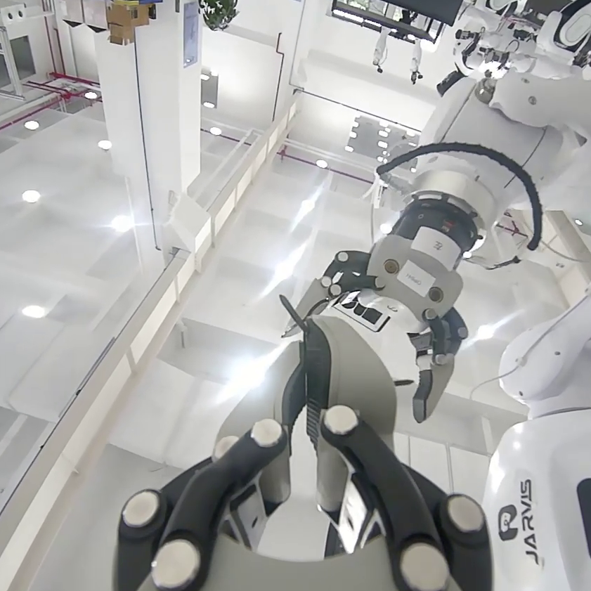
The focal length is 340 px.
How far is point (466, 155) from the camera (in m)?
0.26
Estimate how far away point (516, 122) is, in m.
0.26
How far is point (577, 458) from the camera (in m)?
0.30
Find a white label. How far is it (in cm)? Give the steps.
Position in the image: (431, 242)
Edge pixels: (416, 234), (458, 258)
Span in pixels = √((458 − 416)² + (258 − 234)²) = 48 px
Physical span ≈ 3.8 cm
Depth = focal length × physical span / span in pixels = 340 × 3.8 / 48 = 26.9 cm
